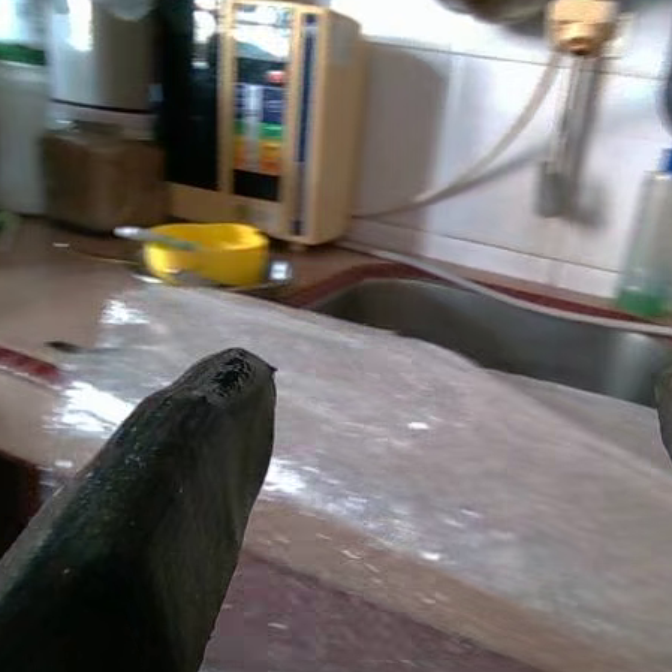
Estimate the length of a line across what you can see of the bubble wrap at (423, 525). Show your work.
Physical size ~ 16.5 cm
Edges: (389, 610), (486, 371)
Apparent size = sqrt((486 - 389)**2 + (610 - 371)**2) = 258 px
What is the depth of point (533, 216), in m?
0.805
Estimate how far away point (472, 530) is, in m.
0.300
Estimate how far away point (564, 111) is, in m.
0.733
